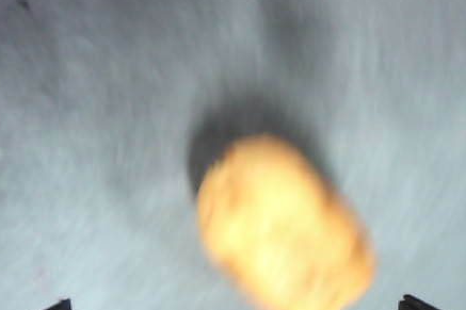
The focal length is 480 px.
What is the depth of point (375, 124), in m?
0.250
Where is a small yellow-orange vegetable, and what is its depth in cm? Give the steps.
Position in the image: (275, 226)
Edges: (217, 162), (344, 306)
Size in the image = sqrt((344 - 217)^2 + (306 - 162)^2) = 192 px
Real size ≈ 8.1 cm
Depth = focal length * real size / size in the image = 480 * 8.1 / 192 = 20.2 cm
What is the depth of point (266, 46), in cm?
22.5
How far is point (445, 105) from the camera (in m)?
0.259
